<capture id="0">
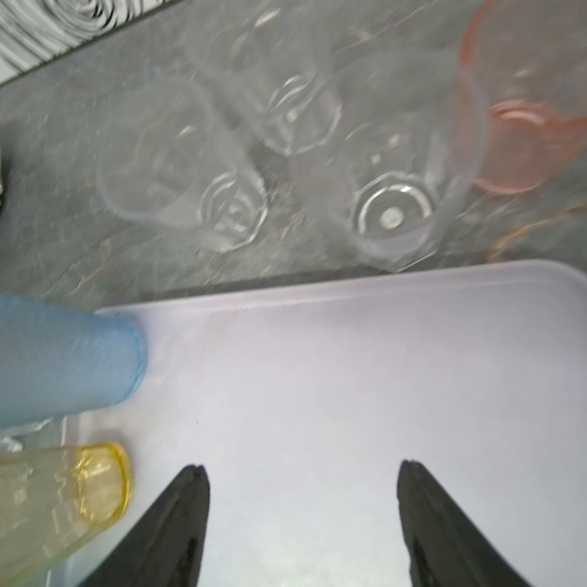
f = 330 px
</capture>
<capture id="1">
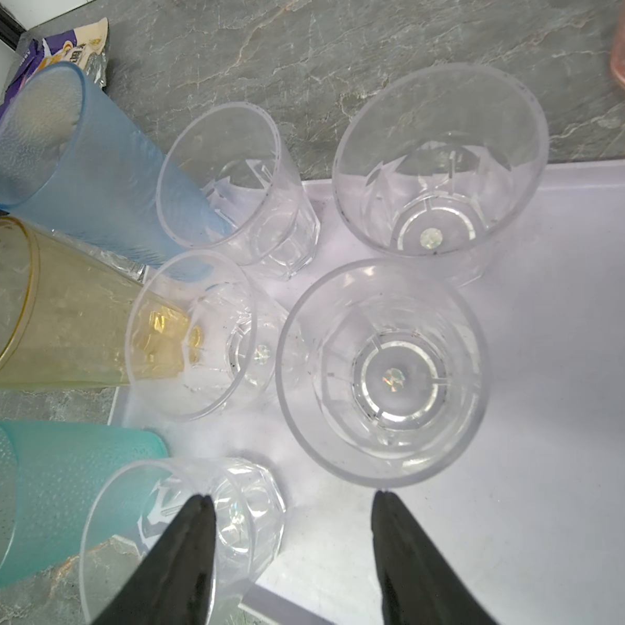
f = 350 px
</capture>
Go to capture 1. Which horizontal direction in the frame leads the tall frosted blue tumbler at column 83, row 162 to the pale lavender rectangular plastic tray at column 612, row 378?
right
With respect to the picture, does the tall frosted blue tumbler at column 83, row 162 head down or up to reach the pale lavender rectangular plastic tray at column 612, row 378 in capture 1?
down
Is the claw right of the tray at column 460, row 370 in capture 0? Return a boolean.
false
